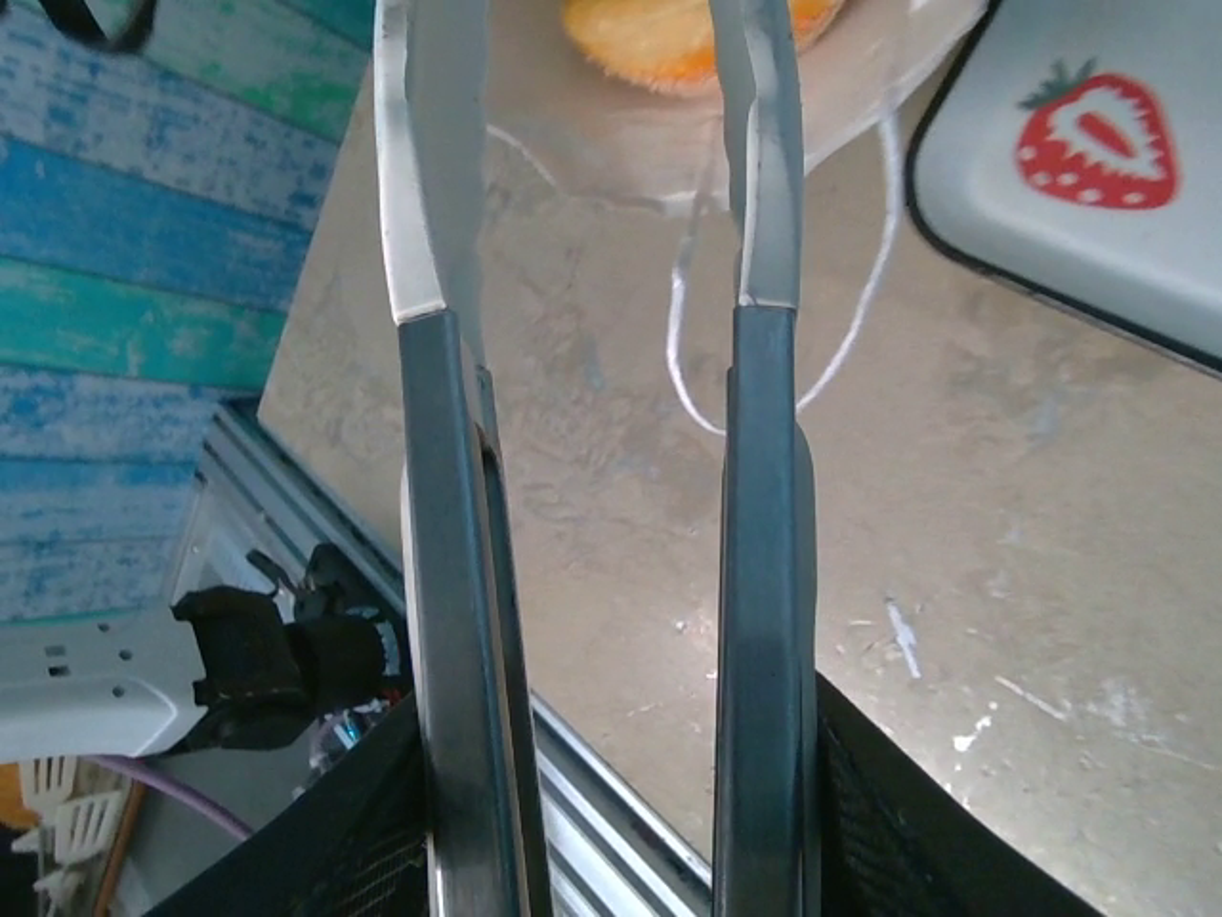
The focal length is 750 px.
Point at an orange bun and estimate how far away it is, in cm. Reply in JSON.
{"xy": [652, 42], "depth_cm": 26.6}
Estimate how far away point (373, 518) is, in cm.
53.8
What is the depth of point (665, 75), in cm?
27.4
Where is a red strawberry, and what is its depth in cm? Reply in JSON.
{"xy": [1093, 148], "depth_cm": 27.8}
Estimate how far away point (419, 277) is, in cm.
8.6
